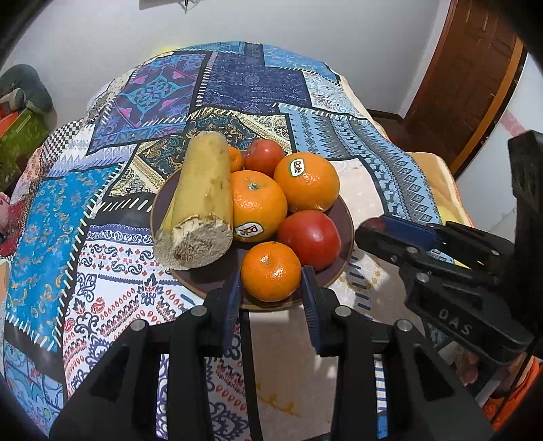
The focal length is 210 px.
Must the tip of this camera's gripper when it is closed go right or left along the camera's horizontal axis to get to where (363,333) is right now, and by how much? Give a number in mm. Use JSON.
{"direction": "right", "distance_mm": 34}

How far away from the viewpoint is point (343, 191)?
238 millimetres

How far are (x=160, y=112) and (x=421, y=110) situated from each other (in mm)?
2199

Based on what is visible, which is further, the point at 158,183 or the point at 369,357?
the point at 158,183

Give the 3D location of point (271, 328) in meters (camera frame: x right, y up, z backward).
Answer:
(-0.001, -0.080, -0.138)

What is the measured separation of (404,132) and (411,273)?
226.0cm

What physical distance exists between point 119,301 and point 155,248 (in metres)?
0.07

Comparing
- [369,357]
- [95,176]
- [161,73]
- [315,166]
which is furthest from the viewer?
[161,73]

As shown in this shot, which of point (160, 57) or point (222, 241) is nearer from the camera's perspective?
point (222, 241)

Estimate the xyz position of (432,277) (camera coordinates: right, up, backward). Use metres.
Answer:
(0.079, -0.029, -0.078)

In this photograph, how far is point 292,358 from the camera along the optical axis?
0.13m

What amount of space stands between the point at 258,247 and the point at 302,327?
0.08m

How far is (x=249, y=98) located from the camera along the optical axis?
322 mm

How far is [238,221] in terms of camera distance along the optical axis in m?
0.15

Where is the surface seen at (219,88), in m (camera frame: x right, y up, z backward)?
(-0.092, 0.227, -0.305)

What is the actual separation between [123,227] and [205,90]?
0.871 ft

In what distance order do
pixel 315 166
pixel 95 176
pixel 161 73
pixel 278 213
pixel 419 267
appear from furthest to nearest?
pixel 161 73, pixel 95 176, pixel 315 166, pixel 278 213, pixel 419 267

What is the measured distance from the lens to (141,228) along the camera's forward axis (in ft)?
0.56

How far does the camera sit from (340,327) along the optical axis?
0.07 m

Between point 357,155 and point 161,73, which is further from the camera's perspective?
point 161,73

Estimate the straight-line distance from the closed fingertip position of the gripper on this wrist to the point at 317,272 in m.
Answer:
0.05

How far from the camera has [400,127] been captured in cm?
175.2

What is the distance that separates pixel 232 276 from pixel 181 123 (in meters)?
0.28

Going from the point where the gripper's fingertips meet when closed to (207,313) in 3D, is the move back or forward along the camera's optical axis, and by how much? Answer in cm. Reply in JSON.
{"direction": "back", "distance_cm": 5.4}

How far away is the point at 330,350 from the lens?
65 mm

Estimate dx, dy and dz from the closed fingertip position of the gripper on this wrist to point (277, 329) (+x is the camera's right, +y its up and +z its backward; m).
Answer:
(0.004, -0.047, -0.008)

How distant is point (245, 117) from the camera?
30.0cm
